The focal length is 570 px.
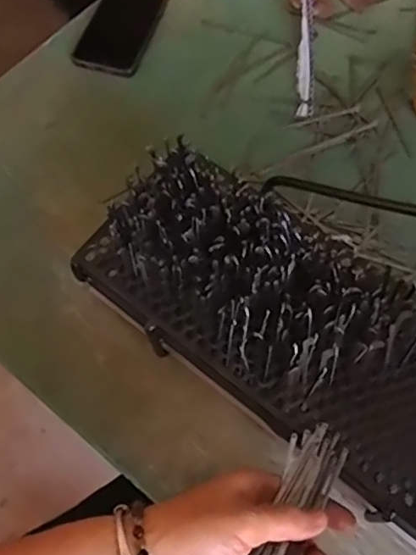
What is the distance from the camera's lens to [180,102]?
633 millimetres

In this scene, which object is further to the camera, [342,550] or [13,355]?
[13,355]

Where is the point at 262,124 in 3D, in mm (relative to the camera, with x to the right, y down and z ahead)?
(58, -164, 606)

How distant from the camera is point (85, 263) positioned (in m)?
0.464

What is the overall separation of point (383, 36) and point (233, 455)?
501mm

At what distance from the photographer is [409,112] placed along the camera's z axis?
609mm

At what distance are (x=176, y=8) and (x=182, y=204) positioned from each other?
0.374 meters

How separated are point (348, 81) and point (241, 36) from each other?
13.9 centimetres

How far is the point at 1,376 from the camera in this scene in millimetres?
1125

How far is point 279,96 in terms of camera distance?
63.0 cm

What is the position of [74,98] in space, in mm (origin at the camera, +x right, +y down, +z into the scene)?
(-147, -198, 636)

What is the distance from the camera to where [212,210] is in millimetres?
427

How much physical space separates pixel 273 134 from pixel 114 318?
25.6 cm

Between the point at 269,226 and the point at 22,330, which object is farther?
the point at 22,330

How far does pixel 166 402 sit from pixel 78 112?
1.112ft

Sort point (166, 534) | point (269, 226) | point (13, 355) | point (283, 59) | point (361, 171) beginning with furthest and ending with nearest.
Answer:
point (283, 59)
point (361, 171)
point (13, 355)
point (269, 226)
point (166, 534)

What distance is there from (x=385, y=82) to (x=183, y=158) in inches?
11.97

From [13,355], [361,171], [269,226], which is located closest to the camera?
[269,226]

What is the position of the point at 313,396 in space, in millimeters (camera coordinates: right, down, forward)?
(75, 85, 402)

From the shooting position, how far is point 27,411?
112.0cm

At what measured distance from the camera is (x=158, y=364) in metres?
0.503

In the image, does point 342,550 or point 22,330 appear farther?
point 22,330

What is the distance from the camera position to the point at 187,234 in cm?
41.7
